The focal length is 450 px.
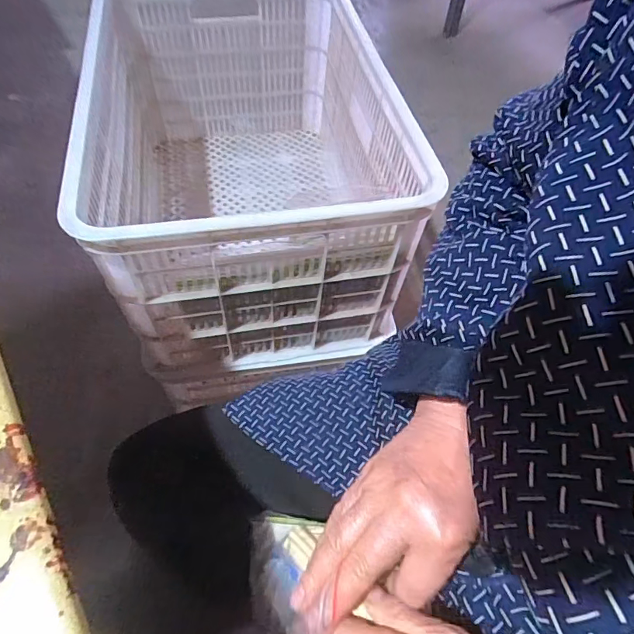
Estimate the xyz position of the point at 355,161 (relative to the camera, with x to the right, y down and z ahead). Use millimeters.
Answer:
(67, -270, 778)

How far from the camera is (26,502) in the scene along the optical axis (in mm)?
216

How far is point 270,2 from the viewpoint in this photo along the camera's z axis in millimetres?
852

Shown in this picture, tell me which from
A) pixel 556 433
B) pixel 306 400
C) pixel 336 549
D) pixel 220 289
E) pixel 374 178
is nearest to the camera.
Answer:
pixel 556 433

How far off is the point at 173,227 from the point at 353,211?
0.617 ft

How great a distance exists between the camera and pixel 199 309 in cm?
59.4

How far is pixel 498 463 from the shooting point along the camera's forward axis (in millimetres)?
175

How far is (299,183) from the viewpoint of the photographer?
94.4 centimetres

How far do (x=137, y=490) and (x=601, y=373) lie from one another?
0.474 m

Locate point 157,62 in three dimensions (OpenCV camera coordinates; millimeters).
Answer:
(-310, -494, 856)

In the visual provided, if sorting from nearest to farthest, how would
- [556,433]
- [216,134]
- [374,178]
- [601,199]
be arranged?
[556,433] → [601,199] → [374,178] → [216,134]

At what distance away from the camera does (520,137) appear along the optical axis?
310 mm

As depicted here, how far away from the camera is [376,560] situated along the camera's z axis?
25.4cm

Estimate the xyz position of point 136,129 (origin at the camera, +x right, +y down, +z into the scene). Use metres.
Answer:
(-0.346, -0.360, 0.852)

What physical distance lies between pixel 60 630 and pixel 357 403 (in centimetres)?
28.4

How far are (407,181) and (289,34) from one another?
0.504m

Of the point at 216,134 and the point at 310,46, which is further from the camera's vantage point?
the point at 216,134

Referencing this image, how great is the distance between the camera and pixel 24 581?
199 mm

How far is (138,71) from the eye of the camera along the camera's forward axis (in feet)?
2.786

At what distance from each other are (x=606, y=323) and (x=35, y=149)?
1.838 metres

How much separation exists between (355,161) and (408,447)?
609mm

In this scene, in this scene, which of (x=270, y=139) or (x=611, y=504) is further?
(x=270, y=139)

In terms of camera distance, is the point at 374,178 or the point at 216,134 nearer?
the point at 374,178
